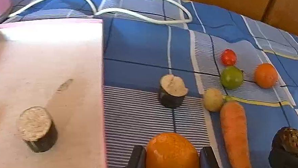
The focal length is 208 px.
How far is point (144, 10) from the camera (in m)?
0.38
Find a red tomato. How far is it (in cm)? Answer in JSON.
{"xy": [229, 56], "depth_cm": 31.8}
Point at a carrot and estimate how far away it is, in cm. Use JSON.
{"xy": [235, 137], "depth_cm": 20.4}
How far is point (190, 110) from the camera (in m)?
0.24
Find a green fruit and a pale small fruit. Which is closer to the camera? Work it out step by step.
Green fruit: pixel (230, 76), depth ≈ 27.5 cm
Pale small fruit: pixel (213, 98), depth ≈ 24.1 cm
Comparison: 24.1 < 27.5
Answer: pale small fruit
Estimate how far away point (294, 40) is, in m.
0.50
